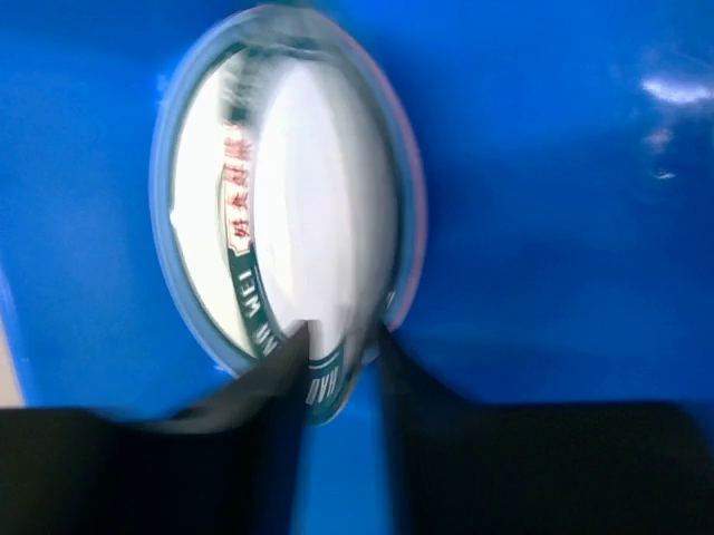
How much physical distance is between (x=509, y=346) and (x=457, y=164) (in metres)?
0.086

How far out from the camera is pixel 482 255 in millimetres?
202

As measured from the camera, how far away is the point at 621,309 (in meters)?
0.171

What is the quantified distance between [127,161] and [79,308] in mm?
104

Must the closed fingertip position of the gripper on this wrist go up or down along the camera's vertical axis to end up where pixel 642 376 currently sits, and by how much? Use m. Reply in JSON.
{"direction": "down", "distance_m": 0.022}

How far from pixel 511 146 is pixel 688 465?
6.82 inches

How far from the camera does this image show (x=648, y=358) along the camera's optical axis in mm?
169

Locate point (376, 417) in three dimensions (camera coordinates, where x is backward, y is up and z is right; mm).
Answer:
(-256, -85, 10)

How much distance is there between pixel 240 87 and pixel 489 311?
0.519ft

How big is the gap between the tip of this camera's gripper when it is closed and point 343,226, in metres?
0.061

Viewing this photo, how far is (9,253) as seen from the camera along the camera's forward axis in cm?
26.1

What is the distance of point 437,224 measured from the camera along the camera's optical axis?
212mm

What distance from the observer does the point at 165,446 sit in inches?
1.90

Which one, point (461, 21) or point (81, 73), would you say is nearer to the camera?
point (461, 21)

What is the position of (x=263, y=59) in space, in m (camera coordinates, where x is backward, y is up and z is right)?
(-0.199, 0.096, -0.043)

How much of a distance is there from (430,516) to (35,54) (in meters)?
0.323

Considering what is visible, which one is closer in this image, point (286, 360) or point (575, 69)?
point (286, 360)

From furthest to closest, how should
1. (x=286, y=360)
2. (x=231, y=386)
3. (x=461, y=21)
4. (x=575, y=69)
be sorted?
1. (x=461, y=21)
2. (x=575, y=69)
3. (x=286, y=360)
4. (x=231, y=386)

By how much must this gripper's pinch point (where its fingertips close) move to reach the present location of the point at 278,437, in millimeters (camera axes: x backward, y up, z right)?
(42, -21, -14)

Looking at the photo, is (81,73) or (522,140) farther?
(81,73)

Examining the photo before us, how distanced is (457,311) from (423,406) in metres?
0.142

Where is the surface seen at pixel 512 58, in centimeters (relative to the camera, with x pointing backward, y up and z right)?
(-17.9, 8.7, 6.3)

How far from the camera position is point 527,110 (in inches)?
7.05

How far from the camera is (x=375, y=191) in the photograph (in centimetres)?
18.8

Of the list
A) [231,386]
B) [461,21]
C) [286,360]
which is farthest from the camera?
[461,21]

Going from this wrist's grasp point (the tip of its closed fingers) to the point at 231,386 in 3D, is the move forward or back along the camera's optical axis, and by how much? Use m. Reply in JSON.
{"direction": "back", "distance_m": 0.061}

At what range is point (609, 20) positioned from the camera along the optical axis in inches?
6.17
